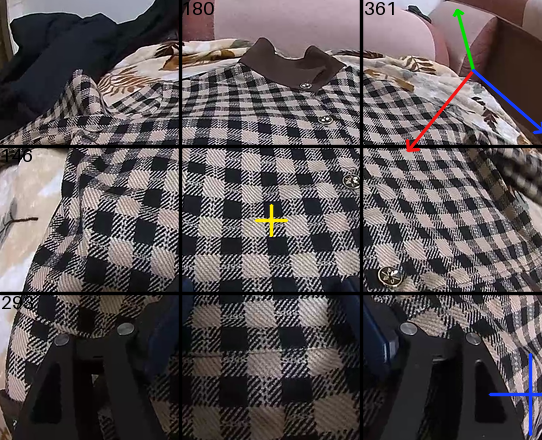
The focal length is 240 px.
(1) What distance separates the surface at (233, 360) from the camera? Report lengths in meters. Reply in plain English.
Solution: Looks like 0.089 m.
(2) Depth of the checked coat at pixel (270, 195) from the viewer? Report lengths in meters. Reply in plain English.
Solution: 0.160 m from the camera.
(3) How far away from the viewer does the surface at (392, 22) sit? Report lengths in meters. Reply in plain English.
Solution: It's 0.440 m away.
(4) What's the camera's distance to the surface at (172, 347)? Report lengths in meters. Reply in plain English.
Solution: Roughly 0.077 m from the viewpoint.
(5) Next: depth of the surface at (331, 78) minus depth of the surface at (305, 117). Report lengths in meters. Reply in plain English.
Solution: By about 0.071 m.
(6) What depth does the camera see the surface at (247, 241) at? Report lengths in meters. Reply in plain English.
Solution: Estimated at 0.135 m.
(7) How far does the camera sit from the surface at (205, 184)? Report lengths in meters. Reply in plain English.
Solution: That's 0.155 m.
